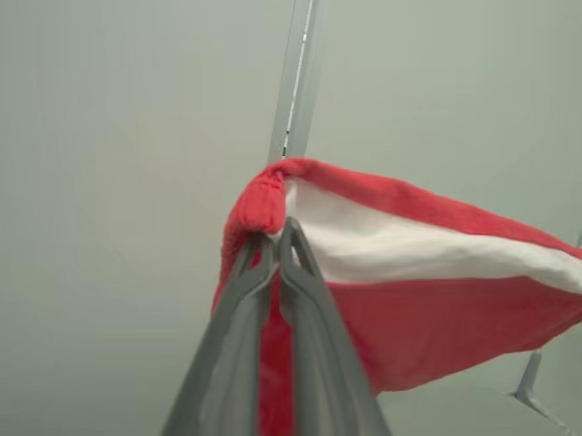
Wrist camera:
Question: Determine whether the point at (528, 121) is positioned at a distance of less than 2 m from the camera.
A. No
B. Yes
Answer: B

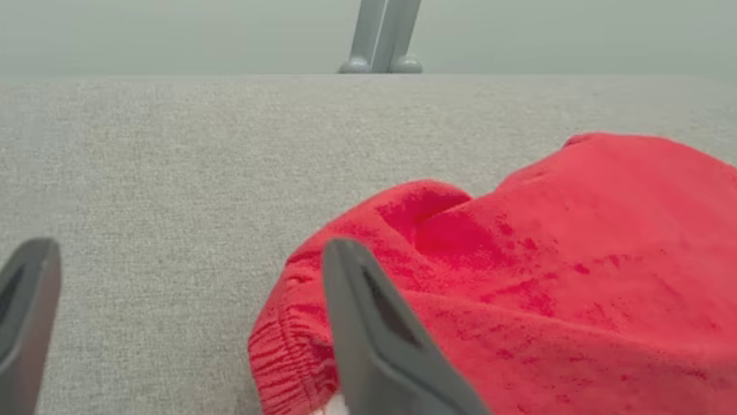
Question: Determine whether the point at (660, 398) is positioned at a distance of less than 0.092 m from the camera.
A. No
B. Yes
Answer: A

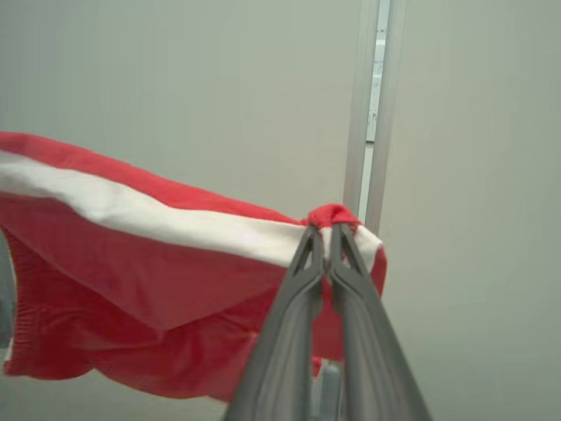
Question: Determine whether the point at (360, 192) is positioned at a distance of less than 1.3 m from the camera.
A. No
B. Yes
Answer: B

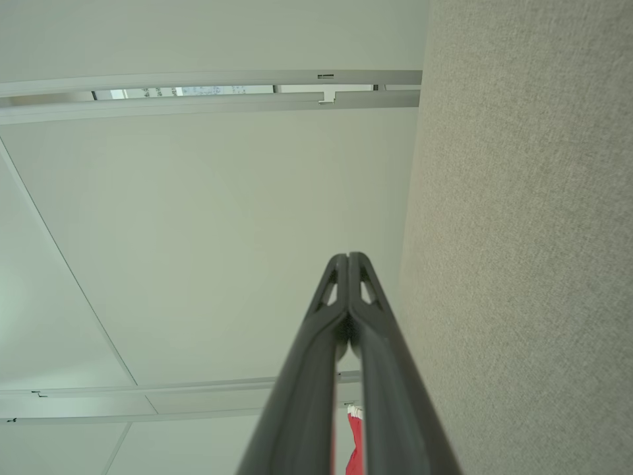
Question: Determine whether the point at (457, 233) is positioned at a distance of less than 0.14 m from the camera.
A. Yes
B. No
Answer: B

